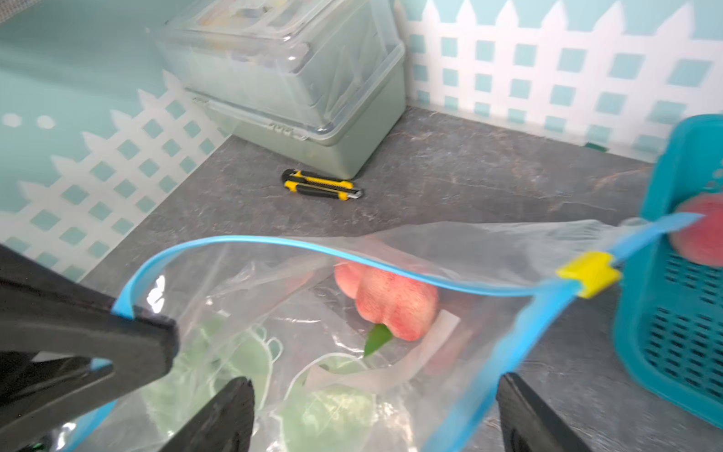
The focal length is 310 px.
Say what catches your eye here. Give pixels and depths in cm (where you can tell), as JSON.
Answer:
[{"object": "pink peach", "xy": [392, 304], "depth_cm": 32.2}, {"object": "yellow-black utility knife", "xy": [321, 184], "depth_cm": 52.7}, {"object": "clear zip-top bag", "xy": [462, 257]}]

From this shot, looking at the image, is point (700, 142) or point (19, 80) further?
point (19, 80)

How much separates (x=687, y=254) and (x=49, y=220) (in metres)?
0.946

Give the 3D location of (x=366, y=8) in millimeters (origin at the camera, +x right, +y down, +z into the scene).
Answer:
(9, -275, 419)

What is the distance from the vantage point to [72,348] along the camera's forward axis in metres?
0.103

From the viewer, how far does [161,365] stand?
112 mm

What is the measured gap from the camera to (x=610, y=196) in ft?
1.247

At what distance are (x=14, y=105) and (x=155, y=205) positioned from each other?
260 mm

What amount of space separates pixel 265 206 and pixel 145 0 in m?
0.420

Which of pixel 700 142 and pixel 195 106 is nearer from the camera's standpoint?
pixel 700 142

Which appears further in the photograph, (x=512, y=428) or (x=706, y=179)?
(x=706, y=179)

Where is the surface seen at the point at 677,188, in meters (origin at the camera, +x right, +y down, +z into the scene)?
(0.342, -0.038, 0.318)

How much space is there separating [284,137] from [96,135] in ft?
1.244

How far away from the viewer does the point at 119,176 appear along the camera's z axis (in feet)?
2.111

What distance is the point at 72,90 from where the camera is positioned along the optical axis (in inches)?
21.64

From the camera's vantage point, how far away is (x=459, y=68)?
51.7 centimetres

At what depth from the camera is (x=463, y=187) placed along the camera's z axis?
45.2 centimetres

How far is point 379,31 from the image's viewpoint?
17.53 inches
